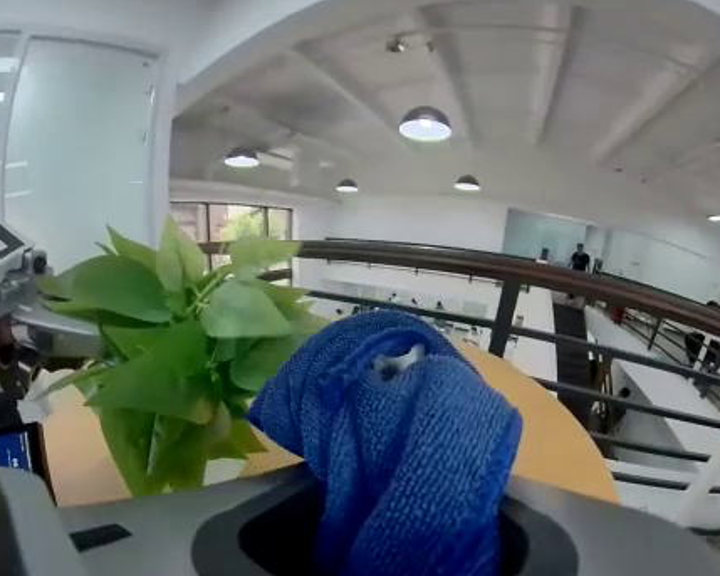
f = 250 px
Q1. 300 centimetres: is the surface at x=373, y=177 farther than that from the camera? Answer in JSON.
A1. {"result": true}

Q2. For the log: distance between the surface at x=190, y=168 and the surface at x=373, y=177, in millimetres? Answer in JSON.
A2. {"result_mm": 4219}

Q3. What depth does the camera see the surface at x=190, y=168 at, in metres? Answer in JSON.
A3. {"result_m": 3.878}

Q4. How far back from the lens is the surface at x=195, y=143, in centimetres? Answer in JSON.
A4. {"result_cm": 374.6}

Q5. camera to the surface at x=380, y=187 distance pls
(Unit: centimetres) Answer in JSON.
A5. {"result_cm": 655.3}

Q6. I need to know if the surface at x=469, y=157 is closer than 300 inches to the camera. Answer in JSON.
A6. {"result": true}

